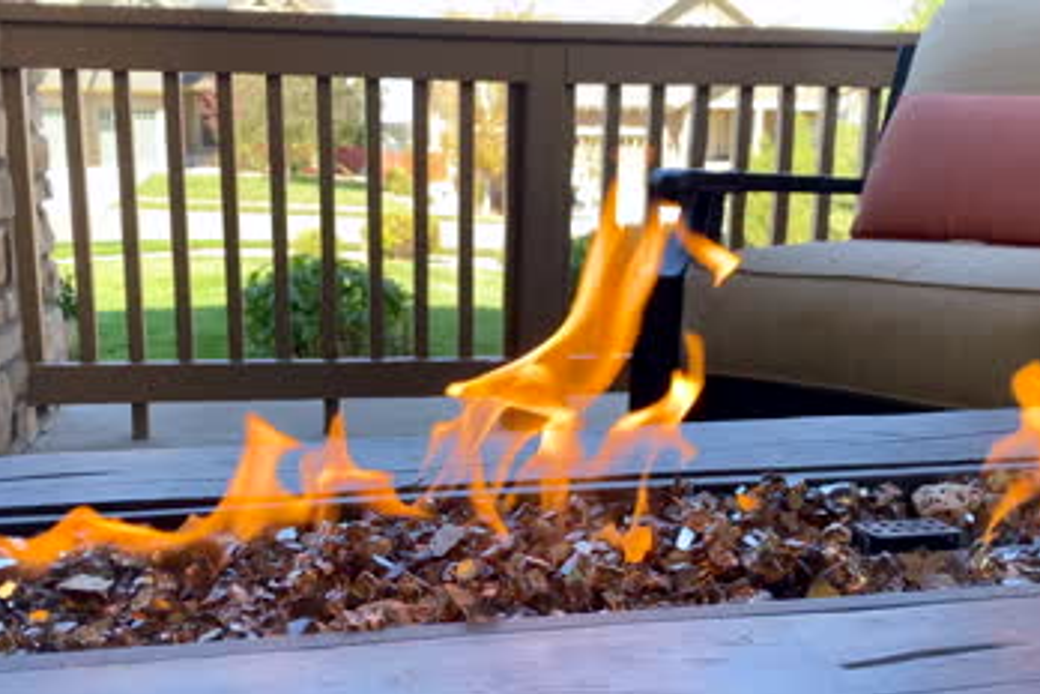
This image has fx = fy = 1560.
how long the railing baluster at [130, 237] in real life
a. 0.39 m
b. 1.33 m
c. 0.72 m
c
Please tell me the depth of the chair cushion at [892, 318] as seen from the camera.
a. 0.71 m
b. 1.31 m
c. 2.41 m
c
Distance from the railing baluster at [130, 237] to the chair cushion at [892, 318]?
a. 0.86 m
b. 1.50 m
b
